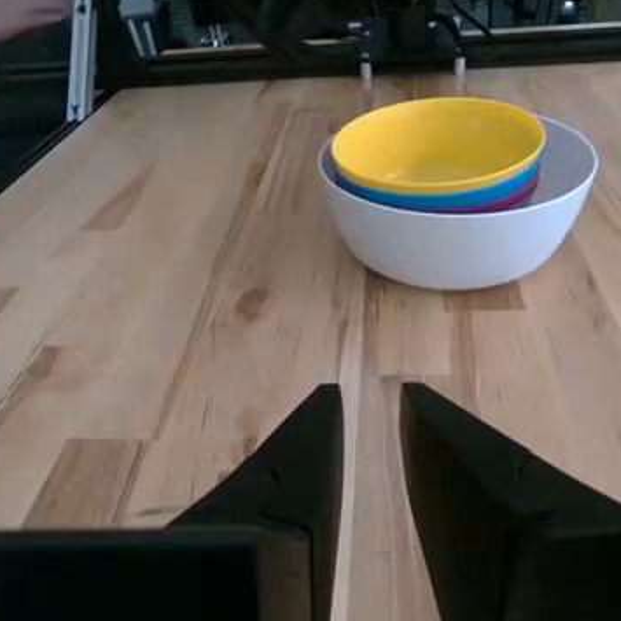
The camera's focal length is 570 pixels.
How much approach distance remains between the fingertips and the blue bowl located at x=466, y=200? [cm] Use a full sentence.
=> Counting only the direction the gripper points, the blue bowl located at x=466, y=200 is ahead of the jaw tips by 19 cm.
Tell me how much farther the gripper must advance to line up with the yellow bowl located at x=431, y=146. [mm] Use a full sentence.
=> The gripper's remaining advance to be level with the yellow bowl located at x=431, y=146 is 295 mm.
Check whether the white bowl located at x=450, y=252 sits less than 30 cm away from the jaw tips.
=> yes
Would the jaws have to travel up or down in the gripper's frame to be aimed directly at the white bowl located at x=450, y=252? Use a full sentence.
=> For pointing at the white bowl located at x=450, y=252, the required vertical shift in the end effector's frame is down.
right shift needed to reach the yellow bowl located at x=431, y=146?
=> yes
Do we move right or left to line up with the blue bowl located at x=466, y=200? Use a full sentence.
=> Aligning the TCP with the blue bowl located at x=466, y=200 requires a shift to the right.
